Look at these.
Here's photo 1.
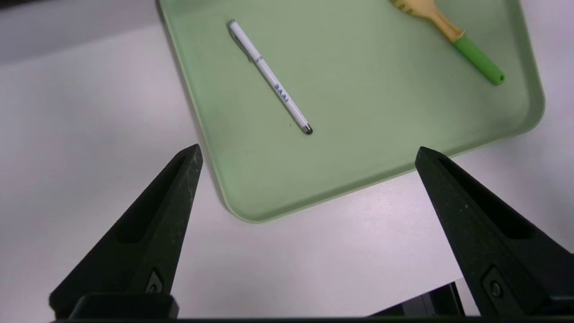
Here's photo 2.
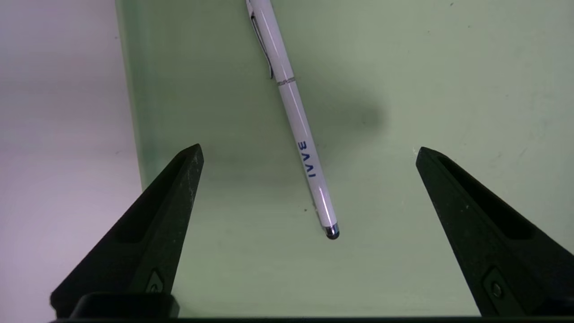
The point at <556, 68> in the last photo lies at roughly 15 centimeters from the camera.
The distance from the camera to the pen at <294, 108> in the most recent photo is 15 centimeters.
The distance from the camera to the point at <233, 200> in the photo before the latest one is 30 centimeters.
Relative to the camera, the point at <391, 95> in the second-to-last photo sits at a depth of 32 centimeters.
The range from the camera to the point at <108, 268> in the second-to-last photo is 7 centimeters.
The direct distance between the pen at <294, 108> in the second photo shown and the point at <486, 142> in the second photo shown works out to 11 centimeters.
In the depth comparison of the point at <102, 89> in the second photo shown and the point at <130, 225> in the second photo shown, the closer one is the point at <130, 225> in the second photo shown.
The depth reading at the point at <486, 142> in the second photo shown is 16 centimeters.
